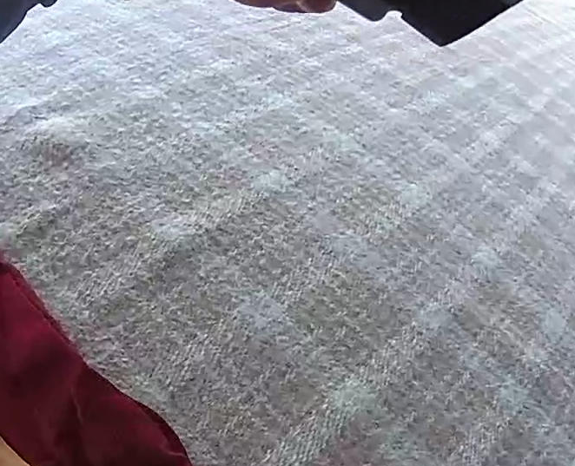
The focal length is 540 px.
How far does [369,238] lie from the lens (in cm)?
20.4

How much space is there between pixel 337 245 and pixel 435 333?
1.87 inches

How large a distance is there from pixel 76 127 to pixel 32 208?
0.167 ft

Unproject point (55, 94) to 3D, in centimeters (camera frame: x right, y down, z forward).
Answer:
(-10.4, -7.1, 23.2)

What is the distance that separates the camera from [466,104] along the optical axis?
1.017ft

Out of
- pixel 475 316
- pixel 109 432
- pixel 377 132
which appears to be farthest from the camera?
pixel 377 132

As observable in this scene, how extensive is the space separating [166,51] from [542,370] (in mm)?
234

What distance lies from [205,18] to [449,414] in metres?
0.264

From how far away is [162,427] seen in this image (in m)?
0.127

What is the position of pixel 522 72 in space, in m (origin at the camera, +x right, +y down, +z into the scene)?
(0.188, -0.137, 0.387)

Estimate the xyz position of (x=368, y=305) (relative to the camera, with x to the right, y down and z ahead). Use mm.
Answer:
(28, 24, 181)

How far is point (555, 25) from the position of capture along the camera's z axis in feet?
1.835

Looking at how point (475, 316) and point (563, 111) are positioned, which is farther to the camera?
point (563, 111)

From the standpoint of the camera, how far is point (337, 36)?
13.04 inches

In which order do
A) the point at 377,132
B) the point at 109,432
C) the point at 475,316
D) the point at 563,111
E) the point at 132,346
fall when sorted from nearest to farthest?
the point at 109,432 → the point at 132,346 → the point at 475,316 → the point at 377,132 → the point at 563,111

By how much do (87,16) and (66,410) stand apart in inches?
10.27

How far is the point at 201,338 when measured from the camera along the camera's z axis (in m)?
0.157

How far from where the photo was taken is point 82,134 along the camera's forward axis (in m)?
0.212

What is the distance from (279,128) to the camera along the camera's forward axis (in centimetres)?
24.1

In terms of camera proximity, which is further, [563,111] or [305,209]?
[563,111]

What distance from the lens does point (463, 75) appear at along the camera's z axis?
1.115ft

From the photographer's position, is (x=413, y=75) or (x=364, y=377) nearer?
(x=364, y=377)

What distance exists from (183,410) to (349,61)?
23.8cm
